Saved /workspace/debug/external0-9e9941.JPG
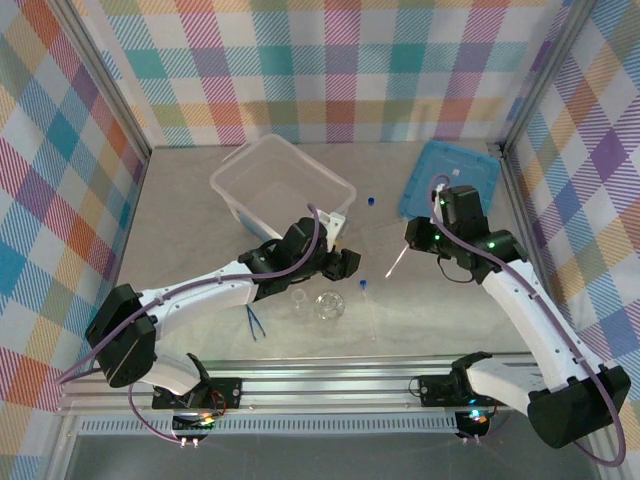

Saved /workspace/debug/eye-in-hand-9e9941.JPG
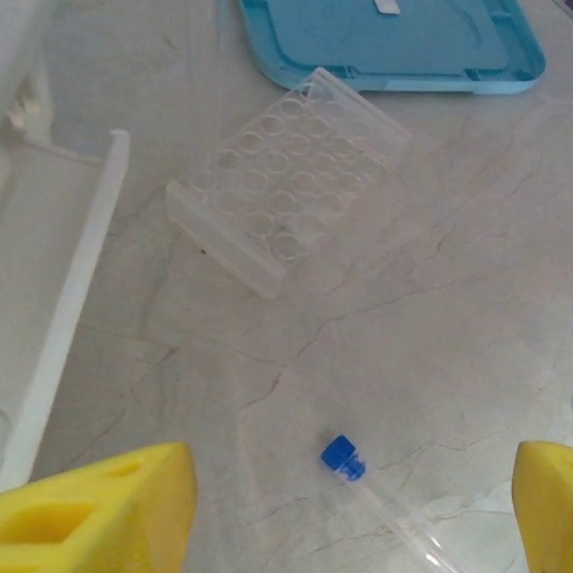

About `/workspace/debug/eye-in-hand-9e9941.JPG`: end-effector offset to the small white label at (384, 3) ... 2.9 cm to the right; 8.4 cm up; 40.6 cm forward
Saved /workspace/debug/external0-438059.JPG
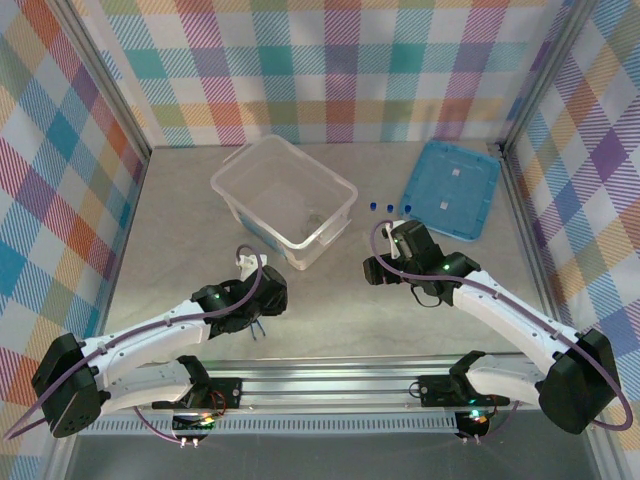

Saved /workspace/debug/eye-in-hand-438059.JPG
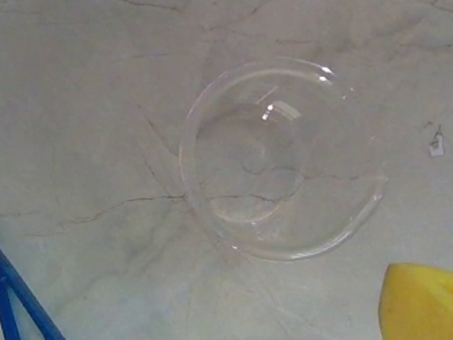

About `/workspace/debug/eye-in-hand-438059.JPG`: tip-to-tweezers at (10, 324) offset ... 5.6 cm to the left; 6.8 cm down; 5.1 cm forward
